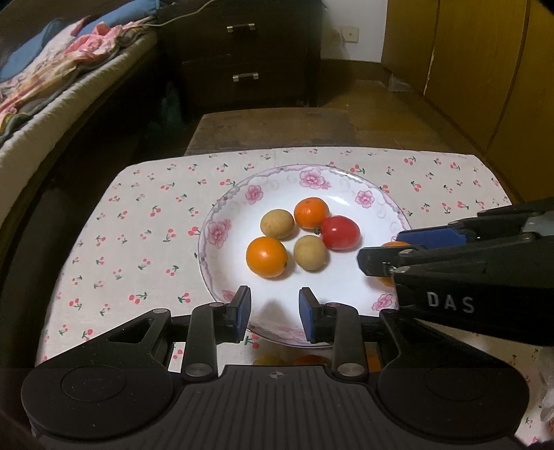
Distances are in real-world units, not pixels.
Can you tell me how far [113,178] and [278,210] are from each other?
40.9cm

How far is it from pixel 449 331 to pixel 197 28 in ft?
3.325

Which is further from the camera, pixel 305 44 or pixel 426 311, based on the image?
pixel 305 44

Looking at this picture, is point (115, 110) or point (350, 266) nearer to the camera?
point (350, 266)

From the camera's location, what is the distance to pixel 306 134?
39.4 cm

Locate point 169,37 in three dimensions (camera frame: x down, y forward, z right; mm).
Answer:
(-689, 653, -374)

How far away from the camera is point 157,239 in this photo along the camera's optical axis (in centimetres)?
26.2

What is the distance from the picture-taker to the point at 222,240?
235 millimetres

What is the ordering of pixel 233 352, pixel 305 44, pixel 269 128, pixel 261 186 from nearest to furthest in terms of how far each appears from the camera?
pixel 233 352 → pixel 261 186 → pixel 269 128 → pixel 305 44

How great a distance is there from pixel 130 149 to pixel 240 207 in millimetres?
454

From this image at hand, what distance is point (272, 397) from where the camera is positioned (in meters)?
0.051

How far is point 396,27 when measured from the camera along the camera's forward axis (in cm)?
84.9

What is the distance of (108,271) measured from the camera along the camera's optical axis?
235 mm

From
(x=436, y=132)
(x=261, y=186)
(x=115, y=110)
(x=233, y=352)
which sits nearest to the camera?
(x=233, y=352)

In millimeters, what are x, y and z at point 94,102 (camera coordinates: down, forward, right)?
(-263, 372, -362)

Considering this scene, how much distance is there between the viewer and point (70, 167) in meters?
0.310

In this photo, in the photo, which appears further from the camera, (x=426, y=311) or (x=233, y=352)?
(x=233, y=352)

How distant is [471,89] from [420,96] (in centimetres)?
34.2

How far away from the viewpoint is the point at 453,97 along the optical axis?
2.256ft

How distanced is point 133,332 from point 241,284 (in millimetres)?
137

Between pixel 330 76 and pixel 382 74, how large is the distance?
307mm

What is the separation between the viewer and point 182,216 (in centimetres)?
28.2

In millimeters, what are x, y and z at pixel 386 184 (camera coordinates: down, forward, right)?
(-62, 299, 138)
